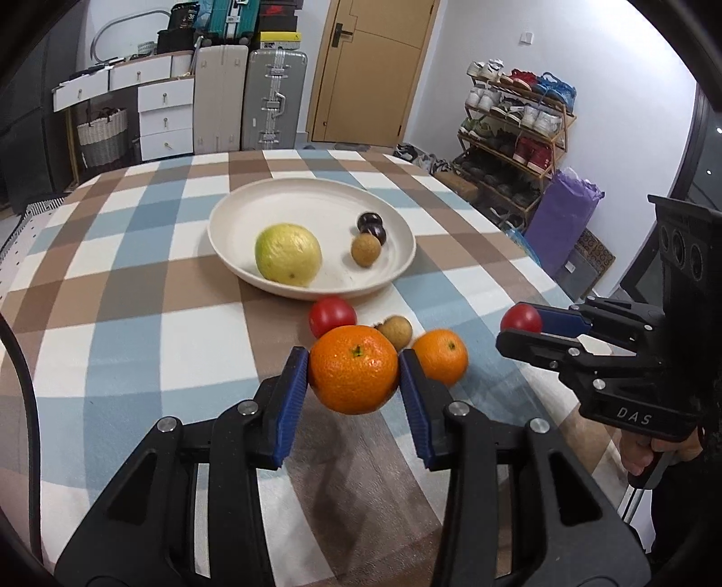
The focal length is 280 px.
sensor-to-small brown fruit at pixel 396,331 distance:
216 mm.
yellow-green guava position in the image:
289,253
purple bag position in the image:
562,216
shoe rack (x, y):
514,135
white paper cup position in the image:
No white paper cup in this image.
